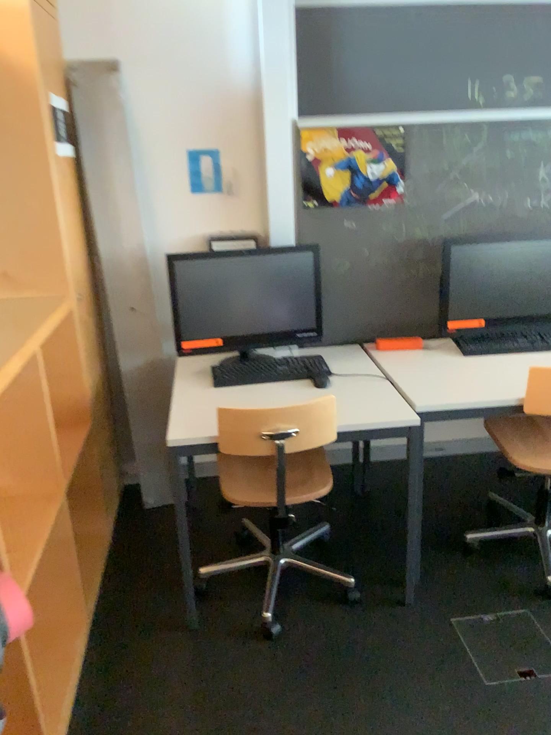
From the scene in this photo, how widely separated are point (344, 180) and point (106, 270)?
1.07m

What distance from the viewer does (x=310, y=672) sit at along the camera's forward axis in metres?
1.91

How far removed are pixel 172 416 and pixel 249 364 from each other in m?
0.53

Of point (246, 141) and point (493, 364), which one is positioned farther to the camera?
point (246, 141)

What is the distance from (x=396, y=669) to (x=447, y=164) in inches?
75.0

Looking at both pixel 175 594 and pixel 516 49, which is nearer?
pixel 175 594

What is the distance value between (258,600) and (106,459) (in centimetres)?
91

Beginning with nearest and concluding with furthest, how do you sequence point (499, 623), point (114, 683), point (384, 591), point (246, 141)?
1. point (114, 683)
2. point (499, 623)
3. point (384, 591)
4. point (246, 141)

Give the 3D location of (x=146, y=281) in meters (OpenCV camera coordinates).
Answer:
(-0.55, -0.34, 2.64)

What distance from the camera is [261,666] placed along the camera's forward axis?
6.35 ft

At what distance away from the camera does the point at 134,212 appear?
8.50ft

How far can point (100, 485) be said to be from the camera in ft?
8.25

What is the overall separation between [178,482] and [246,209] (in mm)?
1247

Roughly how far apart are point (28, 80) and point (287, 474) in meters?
1.58

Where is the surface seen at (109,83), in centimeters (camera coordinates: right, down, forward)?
(-67, -112, 247)

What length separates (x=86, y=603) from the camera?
2.15 m

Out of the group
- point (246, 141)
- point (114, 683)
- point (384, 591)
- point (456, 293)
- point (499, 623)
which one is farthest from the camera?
point (246, 141)

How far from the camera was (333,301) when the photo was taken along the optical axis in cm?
263

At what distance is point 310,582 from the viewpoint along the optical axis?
2.26m

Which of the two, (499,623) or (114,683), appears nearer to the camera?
(114,683)

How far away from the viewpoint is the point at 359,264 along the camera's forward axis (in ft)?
8.55

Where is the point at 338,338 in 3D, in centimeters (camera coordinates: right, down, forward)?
(28, -9, 267)

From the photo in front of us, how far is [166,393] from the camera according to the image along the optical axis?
268cm
